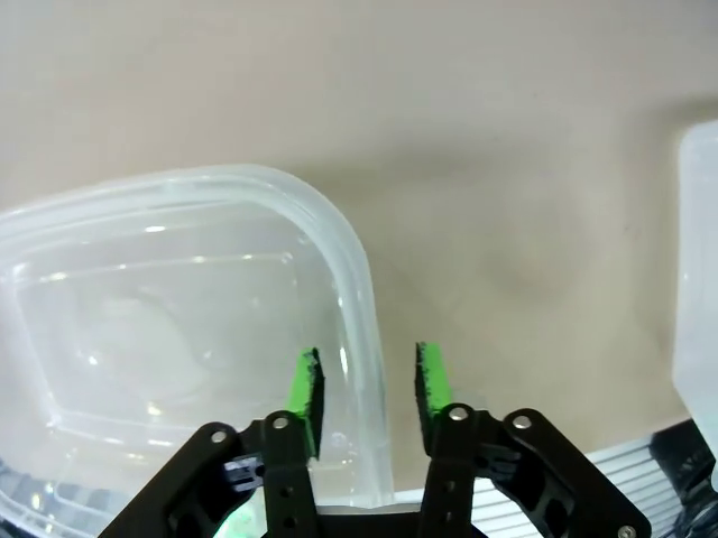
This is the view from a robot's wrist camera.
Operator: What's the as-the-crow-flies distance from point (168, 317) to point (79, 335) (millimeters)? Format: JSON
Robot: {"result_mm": 84}
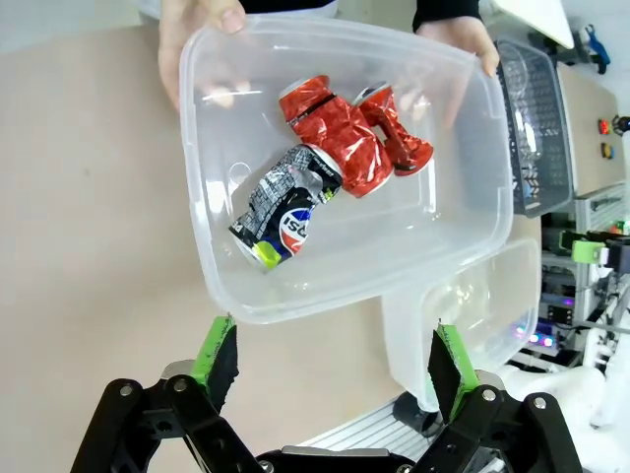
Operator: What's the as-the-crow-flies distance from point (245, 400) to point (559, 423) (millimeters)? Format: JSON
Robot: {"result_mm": 427}
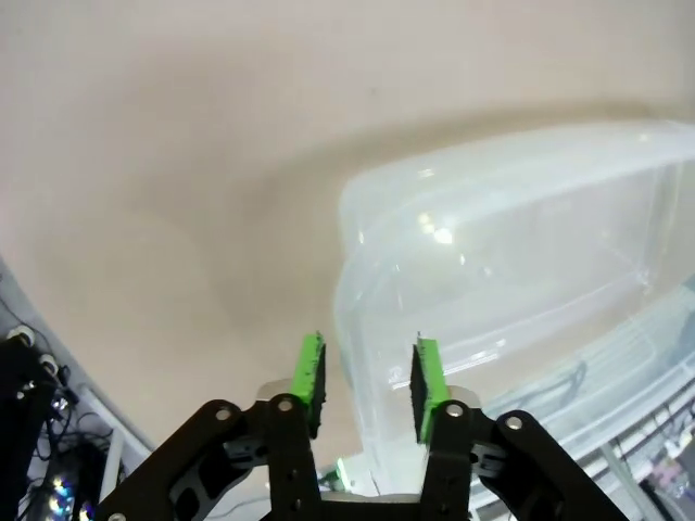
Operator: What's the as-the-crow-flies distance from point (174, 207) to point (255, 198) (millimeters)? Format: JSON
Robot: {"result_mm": 42}
